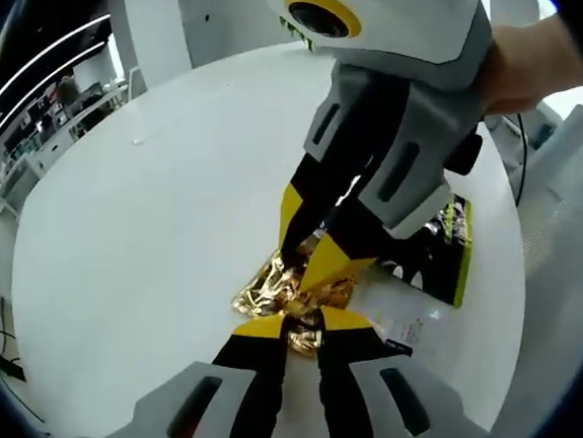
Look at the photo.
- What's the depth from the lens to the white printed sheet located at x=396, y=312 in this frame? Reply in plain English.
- Looking through the camera, the white printed sheet located at x=396, y=312 is about 11.8cm away.
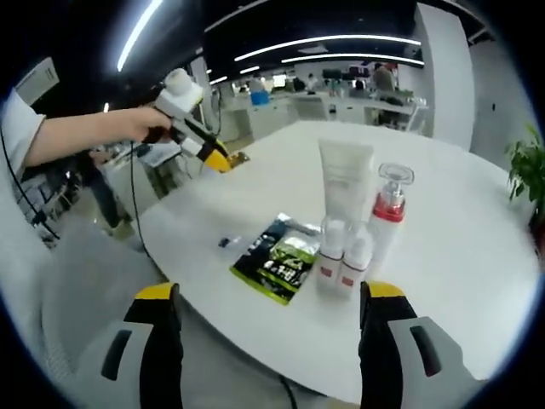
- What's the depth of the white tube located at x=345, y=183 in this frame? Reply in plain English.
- Looking through the camera, the white tube located at x=345, y=183 is about 18.2cm away.
